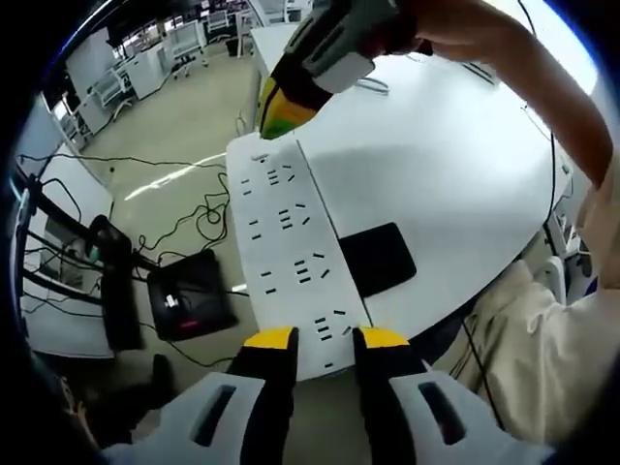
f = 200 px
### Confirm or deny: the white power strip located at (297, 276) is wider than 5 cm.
yep

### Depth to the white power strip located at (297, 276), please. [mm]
Around 138 mm.

